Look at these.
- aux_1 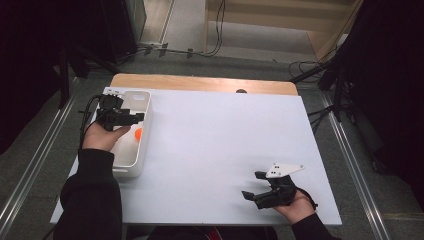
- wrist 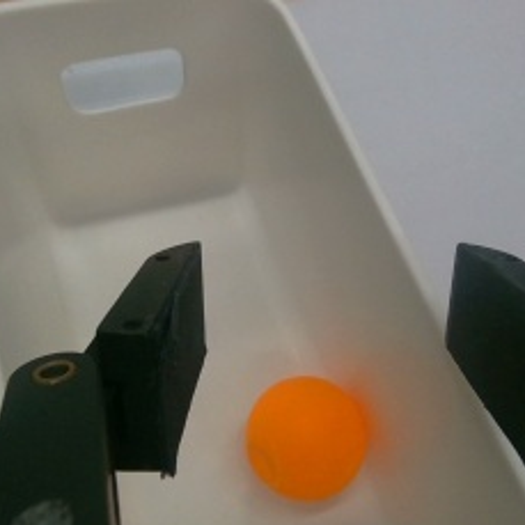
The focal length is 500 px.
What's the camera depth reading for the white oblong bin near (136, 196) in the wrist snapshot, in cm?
about 21cm
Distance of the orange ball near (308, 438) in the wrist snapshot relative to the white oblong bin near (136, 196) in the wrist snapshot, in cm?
about 12cm
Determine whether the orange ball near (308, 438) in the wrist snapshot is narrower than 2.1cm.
nope
